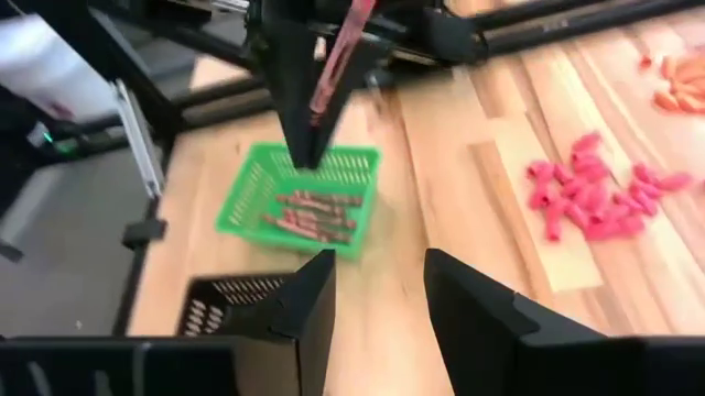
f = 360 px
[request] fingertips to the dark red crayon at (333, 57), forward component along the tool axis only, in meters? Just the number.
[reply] 0.11
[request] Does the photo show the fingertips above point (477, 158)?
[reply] no
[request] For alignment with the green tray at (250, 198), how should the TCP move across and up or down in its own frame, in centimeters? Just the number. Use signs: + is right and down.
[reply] -12, 8
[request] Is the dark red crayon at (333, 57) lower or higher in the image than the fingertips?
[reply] higher
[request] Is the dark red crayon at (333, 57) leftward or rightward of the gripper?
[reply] left
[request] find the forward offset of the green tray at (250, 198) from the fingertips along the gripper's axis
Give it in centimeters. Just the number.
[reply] 28
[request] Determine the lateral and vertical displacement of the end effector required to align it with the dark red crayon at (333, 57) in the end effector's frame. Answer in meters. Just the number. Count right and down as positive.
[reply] -0.02, -0.06
